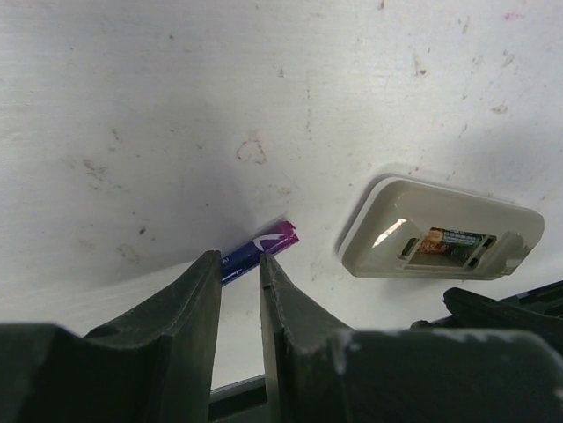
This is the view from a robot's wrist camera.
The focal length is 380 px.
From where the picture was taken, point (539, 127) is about 0.204 m away.
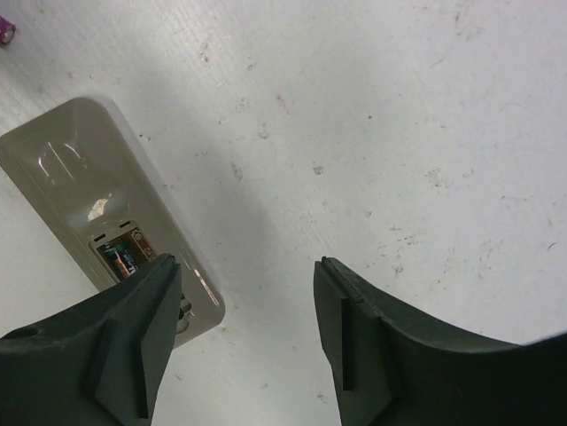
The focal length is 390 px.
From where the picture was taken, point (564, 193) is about 0.272 m away.
